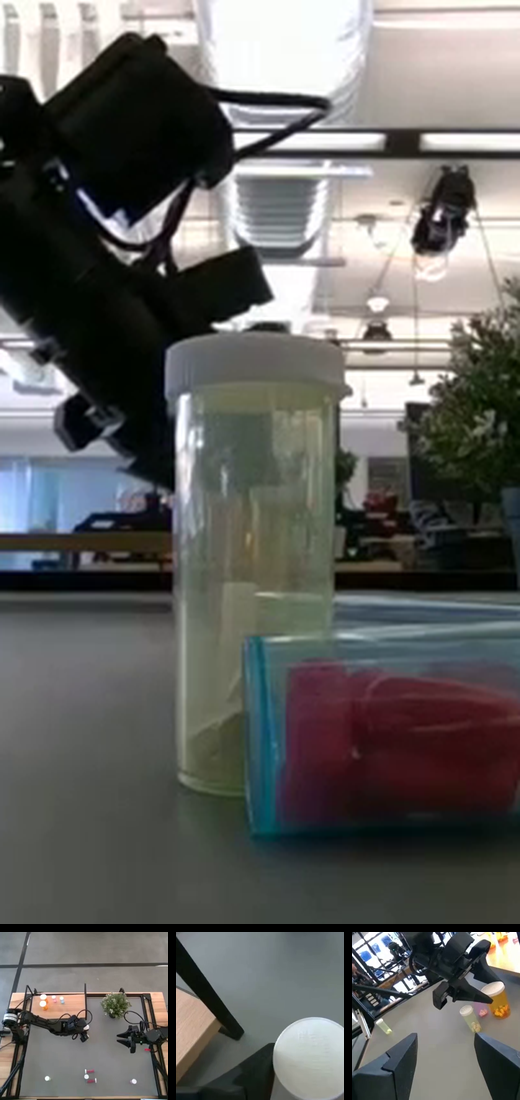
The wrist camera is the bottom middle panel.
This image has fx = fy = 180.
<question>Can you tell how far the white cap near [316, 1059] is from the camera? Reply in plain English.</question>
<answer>Close to 85 millimetres.</answer>
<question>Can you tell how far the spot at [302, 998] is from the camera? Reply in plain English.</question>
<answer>Close to 186 millimetres.</answer>
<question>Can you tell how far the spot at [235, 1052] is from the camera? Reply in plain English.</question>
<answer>Close to 174 millimetres.</answer>
